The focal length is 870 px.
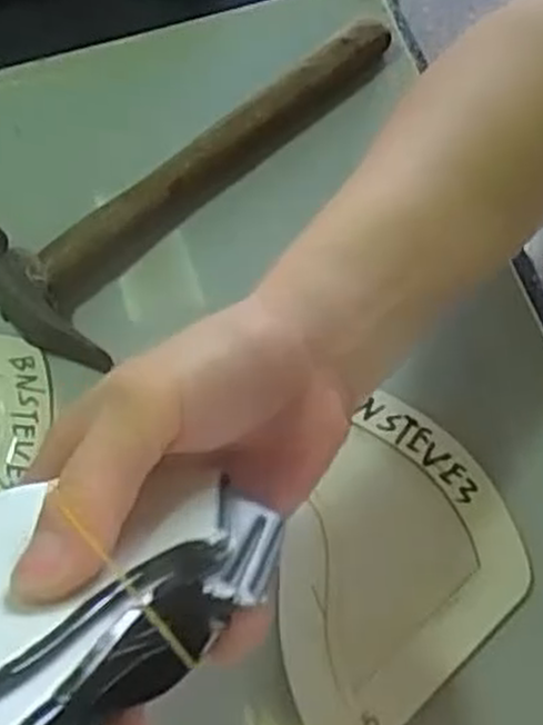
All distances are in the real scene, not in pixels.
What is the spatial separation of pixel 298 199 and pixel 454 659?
0.23 meters

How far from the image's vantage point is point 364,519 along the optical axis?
374mm

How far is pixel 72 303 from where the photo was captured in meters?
0.40

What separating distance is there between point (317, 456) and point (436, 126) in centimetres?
12.8

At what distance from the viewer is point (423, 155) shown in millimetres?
303

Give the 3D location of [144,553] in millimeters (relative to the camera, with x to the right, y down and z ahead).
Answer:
(-32, 47, 226)

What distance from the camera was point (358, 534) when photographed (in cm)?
37.3

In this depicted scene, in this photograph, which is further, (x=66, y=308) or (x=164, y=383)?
(x=66, y=308)

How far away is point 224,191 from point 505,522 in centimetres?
20.3

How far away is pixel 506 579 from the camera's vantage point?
1.174ft

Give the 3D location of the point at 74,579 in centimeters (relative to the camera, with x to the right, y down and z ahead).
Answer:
(-4.7, 5.1, 21.6)

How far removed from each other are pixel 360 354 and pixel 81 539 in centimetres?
10.6

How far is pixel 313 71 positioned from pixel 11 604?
309mm

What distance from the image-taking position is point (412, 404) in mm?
380

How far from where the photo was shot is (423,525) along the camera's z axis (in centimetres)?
36.9

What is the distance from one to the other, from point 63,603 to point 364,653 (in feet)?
0.57

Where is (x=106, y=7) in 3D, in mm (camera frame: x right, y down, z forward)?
(-100, -215, 498)

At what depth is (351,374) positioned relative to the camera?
0.28 meters

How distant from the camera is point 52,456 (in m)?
0.26
